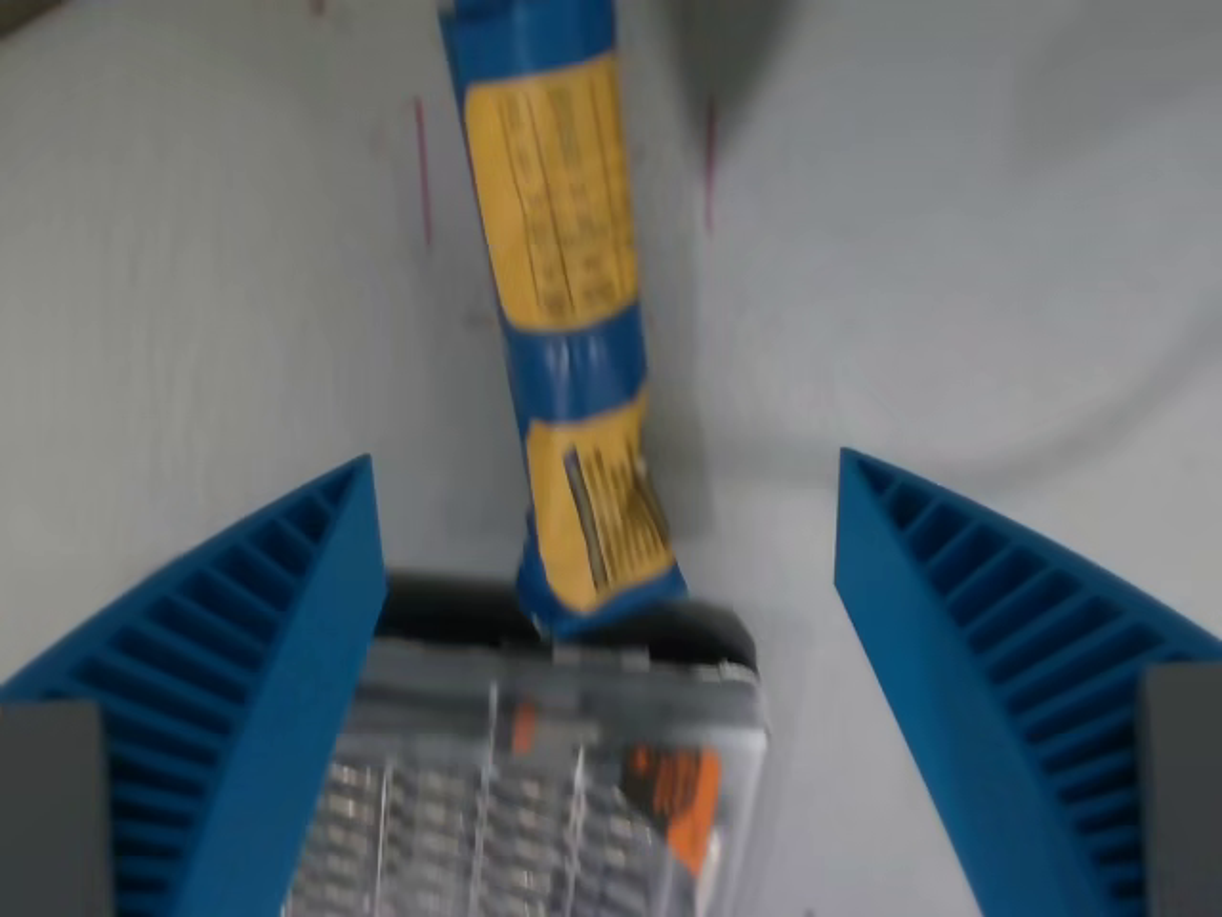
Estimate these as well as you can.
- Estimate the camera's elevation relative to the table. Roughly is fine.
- 11 inches
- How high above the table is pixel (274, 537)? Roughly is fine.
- 6 inches
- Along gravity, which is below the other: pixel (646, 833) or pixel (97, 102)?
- Pixel (97, 102)
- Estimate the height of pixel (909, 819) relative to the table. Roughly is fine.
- 0 inches
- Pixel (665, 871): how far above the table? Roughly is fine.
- 1 inch
